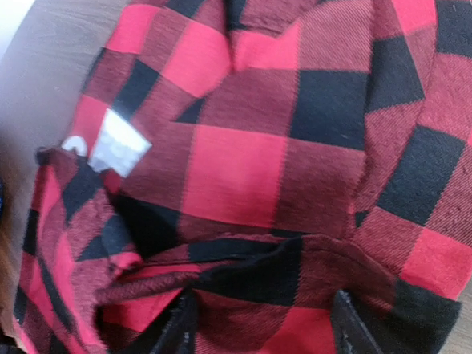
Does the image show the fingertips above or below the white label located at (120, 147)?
Below.
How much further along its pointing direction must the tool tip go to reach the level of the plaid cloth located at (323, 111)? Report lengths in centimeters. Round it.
Roughly 5 cm.
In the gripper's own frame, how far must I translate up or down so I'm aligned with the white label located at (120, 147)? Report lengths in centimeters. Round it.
Up 4 cm.
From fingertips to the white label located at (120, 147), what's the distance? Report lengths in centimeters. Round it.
Roughly 12 cm.
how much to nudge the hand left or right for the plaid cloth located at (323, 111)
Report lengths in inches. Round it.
Right 1 in.
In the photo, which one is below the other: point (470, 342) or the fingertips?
Point (470, 342).
